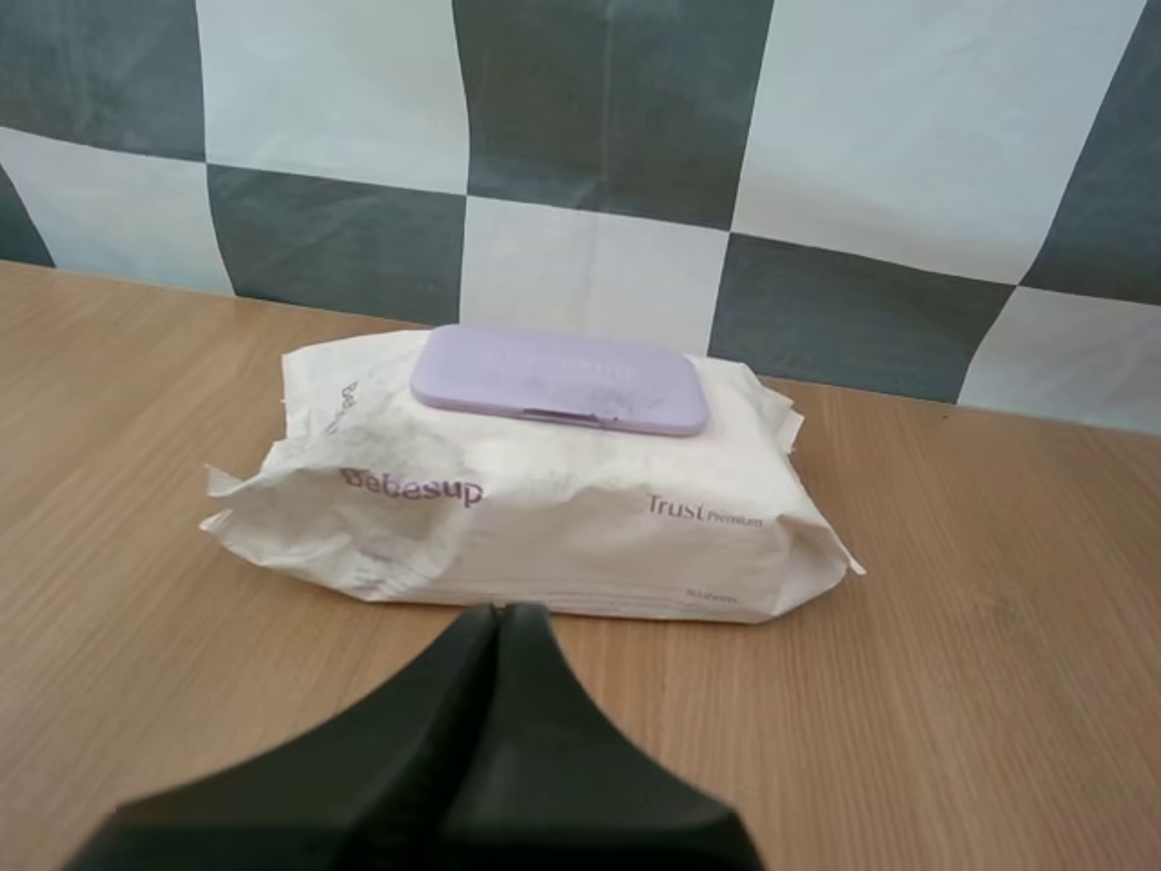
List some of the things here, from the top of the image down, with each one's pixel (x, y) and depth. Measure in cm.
- checkered fabric: [940, 200]; 36.2 cm
- white wet wipes pack: [372, 490]; 23.9 cm

